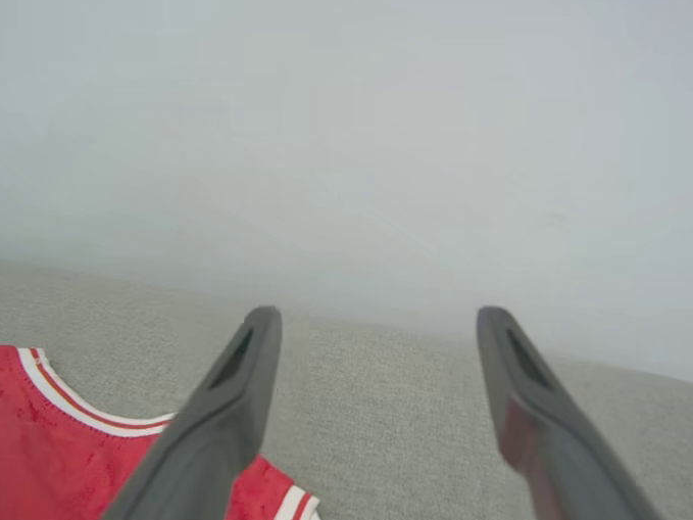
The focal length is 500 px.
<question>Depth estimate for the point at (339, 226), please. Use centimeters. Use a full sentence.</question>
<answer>The point at (339, 226) is at a depth of 60.0 centimeters.</answer>
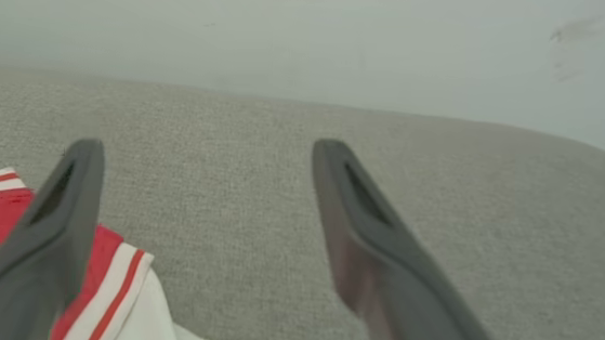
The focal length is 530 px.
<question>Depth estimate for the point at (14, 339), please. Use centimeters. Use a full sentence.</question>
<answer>The point at (14, 339) is at a depth of 6.7 centimeters.</answer>
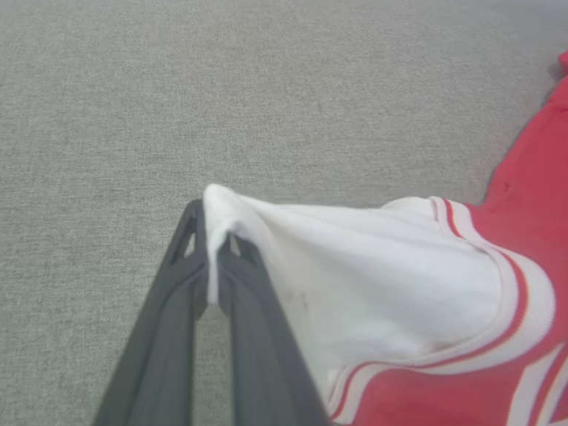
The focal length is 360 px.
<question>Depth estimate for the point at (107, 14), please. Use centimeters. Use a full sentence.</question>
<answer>The point at (107, 14) is at a depth of 29.2 centimeters.</answer>
